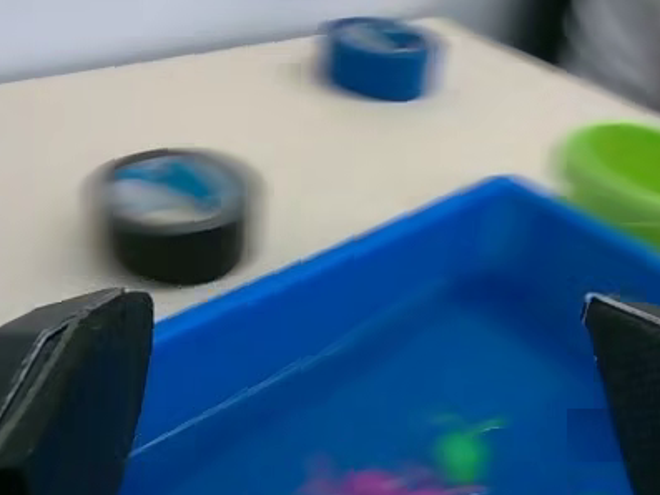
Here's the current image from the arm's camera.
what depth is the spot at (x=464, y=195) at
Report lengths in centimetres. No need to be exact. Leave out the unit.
34
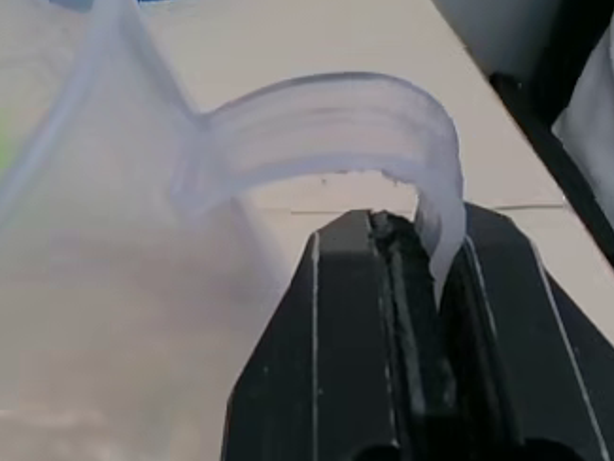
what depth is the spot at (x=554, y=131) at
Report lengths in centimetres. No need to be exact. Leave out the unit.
75
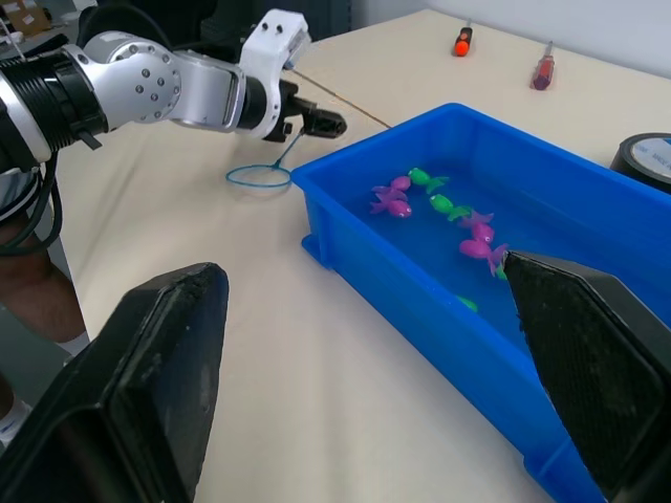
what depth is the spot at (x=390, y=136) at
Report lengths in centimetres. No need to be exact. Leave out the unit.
35
